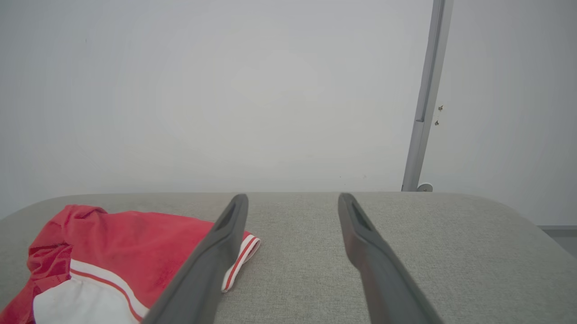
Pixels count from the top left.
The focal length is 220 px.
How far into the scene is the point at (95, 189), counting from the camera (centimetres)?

About 66.8 centimetres from the camera.

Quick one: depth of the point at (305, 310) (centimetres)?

The point at (305, 310) sits about 22.8 centimetres away.

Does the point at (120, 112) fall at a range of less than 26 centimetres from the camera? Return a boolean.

false

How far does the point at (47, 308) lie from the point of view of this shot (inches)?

That's 8.1 inches.

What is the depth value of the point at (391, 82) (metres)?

Roughly 0.498 metres.

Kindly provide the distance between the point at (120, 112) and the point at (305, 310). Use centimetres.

That's roughly 62.3 centimetres.

